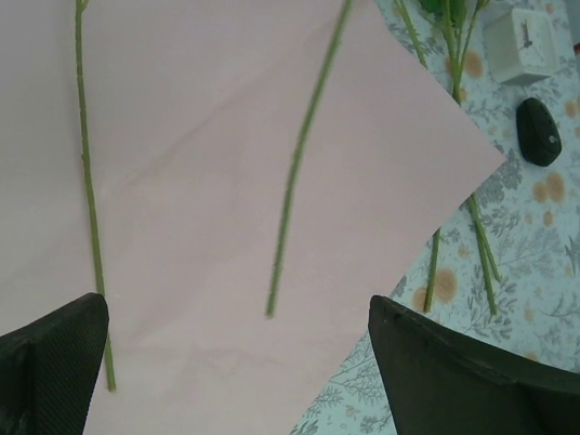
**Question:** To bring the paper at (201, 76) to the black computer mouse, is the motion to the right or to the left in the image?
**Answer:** right

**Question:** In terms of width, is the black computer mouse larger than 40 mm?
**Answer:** yes

